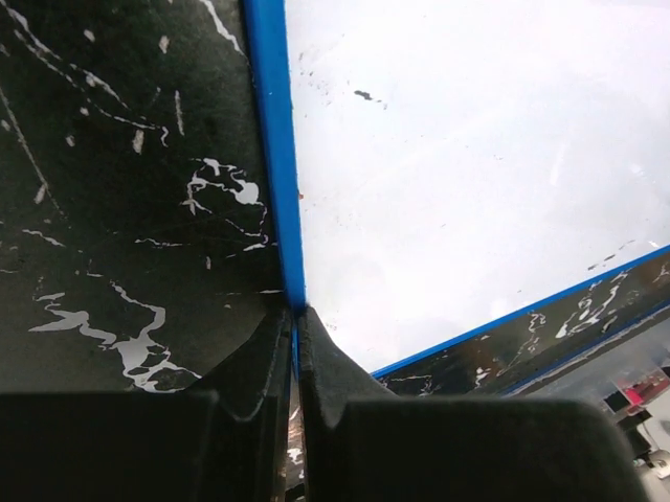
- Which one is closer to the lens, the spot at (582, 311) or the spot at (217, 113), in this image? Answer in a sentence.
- The spot at (217, 113) is closest.
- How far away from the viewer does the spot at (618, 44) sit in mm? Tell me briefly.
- Close to 124 mm.
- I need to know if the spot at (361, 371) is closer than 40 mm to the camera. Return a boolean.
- False
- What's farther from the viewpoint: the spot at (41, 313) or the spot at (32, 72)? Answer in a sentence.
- That's the spot at (41, 313).
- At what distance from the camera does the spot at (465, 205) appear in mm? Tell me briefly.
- Maybe 148 mm.
